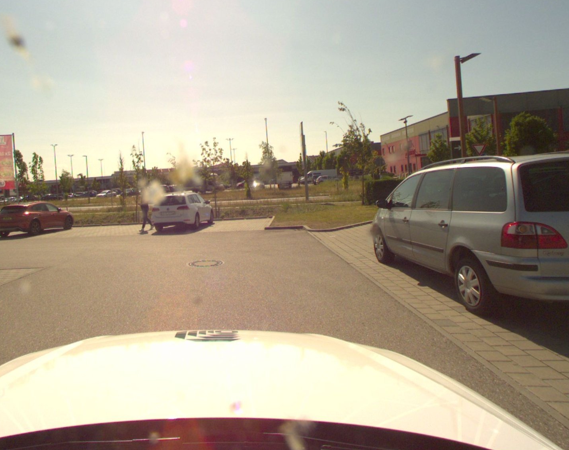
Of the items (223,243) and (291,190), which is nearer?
(223,243)

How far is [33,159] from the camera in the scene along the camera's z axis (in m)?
22.8

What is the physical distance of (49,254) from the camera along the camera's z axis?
30.0ft

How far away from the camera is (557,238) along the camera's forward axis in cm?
430

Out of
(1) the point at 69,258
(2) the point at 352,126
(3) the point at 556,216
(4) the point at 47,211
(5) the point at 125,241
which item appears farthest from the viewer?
(2) the point at 352,126

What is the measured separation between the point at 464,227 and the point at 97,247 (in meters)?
9.06

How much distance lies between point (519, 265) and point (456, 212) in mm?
1032

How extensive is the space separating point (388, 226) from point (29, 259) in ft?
26.3

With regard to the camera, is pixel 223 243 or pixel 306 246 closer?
pixel 306 246

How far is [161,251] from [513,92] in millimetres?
66089

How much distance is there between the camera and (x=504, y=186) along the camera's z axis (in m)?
4.45

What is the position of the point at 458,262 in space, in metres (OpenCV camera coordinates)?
(1.97, 0.41, 5.20)

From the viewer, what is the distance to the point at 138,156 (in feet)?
76.0

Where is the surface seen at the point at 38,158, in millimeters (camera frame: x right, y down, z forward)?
(-16459, -4290, 22797)

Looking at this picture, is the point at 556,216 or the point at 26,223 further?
the point at 26,223

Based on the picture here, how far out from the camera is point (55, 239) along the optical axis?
13095mm

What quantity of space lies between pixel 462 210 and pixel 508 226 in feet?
2.30

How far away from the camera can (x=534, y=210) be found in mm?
4311

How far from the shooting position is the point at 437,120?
78.8 metres

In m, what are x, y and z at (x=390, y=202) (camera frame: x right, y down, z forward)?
(1.74, -0.41, 7.24)

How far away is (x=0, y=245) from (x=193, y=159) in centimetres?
1245

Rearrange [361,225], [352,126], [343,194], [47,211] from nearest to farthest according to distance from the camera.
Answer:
[361,225], [47,211], [352,126], [343,194]

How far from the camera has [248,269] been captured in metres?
7.06
